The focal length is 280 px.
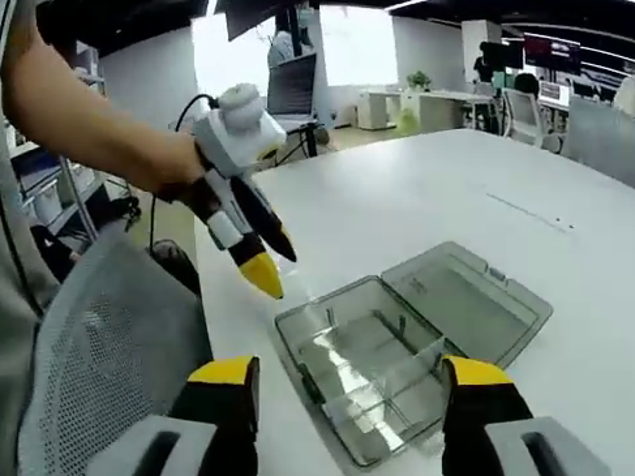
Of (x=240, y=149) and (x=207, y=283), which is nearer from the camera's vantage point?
(x=240, y=149)

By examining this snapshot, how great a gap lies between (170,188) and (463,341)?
0.32 metres

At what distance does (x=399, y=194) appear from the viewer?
55.2 cm

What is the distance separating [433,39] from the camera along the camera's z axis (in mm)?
4263

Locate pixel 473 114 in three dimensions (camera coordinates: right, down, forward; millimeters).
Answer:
(2194, -1788, 3176)

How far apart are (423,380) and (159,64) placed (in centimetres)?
454.9

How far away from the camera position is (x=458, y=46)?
174.04 inches

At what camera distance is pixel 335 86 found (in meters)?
4.31

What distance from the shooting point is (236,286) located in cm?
37.5

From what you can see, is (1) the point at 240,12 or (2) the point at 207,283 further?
(1) the point at 240,12

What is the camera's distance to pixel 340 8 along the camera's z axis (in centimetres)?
360.4

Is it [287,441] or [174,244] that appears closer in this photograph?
[287,441]

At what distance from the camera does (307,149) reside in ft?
3.70

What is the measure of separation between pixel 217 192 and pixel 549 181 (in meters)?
0.77

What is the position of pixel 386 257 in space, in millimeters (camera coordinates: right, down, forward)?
(98, 28, 381)

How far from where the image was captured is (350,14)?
3.70 metres

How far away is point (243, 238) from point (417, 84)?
15.208 ft

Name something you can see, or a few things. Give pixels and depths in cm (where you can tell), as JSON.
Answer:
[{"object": "thin clear partition", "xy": [404, 329]}, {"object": "box", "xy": [359, 357], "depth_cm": 25.2}, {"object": "lid", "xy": [470, 299], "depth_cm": 26.2}]
